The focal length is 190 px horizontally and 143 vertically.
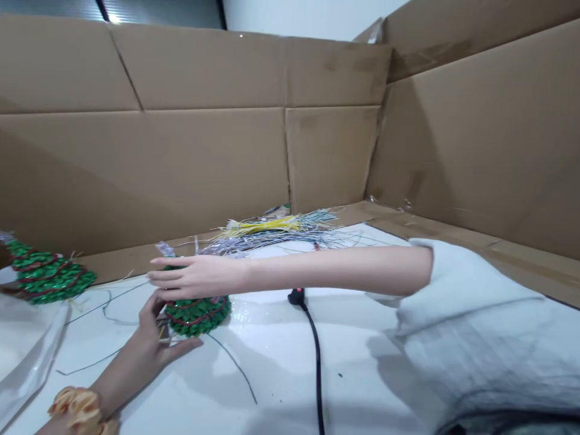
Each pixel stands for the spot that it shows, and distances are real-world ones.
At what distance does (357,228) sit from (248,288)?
1.555 ft

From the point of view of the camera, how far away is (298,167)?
0.639 meters

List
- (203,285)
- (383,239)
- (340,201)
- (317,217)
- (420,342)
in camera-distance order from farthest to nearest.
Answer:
(340,201), (317,217), (383,239), (203,285), (420,342)

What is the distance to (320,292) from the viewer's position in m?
0.362

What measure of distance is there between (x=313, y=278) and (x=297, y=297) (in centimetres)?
15.7

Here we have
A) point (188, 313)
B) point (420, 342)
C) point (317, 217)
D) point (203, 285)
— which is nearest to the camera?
point (420, 342)

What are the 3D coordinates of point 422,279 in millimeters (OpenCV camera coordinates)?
(124, 78, 195)

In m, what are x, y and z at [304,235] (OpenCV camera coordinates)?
(0.037, 0.070, 0.550)

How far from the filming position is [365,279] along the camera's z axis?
0.198 metres

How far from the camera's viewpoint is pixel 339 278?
0.200 meters

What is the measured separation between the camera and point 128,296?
1.121 feet

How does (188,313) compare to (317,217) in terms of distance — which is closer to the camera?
(188,313)

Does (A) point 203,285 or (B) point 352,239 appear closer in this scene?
(A) point 203,285

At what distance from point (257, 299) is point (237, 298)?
0.039 meters

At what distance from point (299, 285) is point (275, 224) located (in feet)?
1.305

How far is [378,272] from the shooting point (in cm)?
19.7

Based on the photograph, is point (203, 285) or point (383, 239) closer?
point (203, 285)

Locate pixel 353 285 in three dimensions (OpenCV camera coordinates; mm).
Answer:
(63, 92, 200)

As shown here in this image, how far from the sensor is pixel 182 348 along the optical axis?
0.782 feet

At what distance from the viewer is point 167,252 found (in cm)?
22.8

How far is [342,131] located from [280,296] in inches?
25.70

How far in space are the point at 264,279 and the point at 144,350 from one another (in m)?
0.204

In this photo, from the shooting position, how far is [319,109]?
0.556 m
